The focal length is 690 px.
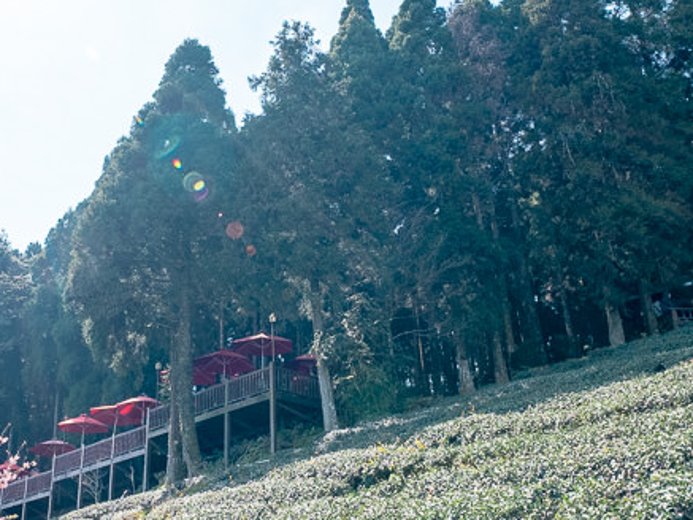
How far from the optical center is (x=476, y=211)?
26645 mm

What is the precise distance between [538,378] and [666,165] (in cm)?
966

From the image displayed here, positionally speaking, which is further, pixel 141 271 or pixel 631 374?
pixel 141 271

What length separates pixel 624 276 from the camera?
80.9ft

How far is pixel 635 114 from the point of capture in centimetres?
2612

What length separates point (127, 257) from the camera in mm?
22684

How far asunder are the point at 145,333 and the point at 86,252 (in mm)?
3491

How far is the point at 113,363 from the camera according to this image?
2508 cm

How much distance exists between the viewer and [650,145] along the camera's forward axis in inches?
1025

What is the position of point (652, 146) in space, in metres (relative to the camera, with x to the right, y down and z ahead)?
(10.91, -4.08, 26.03)

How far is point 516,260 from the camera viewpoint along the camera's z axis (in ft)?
88.3

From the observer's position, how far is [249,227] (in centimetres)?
2288

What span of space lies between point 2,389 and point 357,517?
113ft

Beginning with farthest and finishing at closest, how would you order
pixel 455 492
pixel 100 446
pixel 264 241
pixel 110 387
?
pixel 110 387
pixel 100 446
pixel 264 241
pixel 455 492

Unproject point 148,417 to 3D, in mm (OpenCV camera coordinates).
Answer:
(-7509, 5959, 25673)

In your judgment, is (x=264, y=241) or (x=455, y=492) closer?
(x=455, y=492)

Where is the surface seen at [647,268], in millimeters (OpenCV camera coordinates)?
(9989, 289, 24210)

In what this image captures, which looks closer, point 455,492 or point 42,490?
point 455,492

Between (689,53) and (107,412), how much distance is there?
2648 centimetres

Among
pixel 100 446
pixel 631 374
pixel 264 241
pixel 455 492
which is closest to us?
pixel 455 492

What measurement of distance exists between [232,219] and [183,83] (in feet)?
18.7

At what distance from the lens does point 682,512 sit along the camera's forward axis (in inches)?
226

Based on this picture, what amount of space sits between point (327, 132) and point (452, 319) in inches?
299
